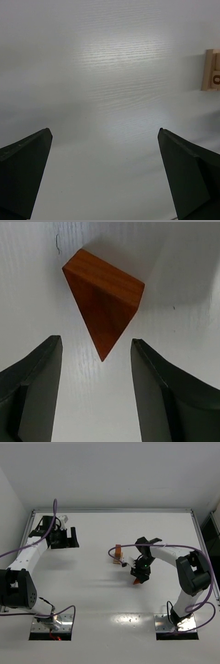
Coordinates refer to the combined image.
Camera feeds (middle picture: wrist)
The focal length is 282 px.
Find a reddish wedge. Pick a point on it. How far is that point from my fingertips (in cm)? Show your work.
Where the fingertips would meet: at (93, 345), depth ≈ 14.9 cm
Reddish wedge: at (104, 298), depth ≈ 13.6 cm
Ahead = object depth - fingertip depth = 13.6 - 14.9 = -1.3 cm
Right of the fingertips ≈ 0.6 cm
Down from the fingertips ≈ -2.5 cm
Straight-line distance = sqrt(ahead^2 + right^2 + down^2) = sqrt((-1.3)^2 + 0.6^2 + (-2.5)^2) = 2.9 cm
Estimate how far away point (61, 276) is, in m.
0.169
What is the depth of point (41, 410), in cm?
9.7
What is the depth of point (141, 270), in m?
0.154
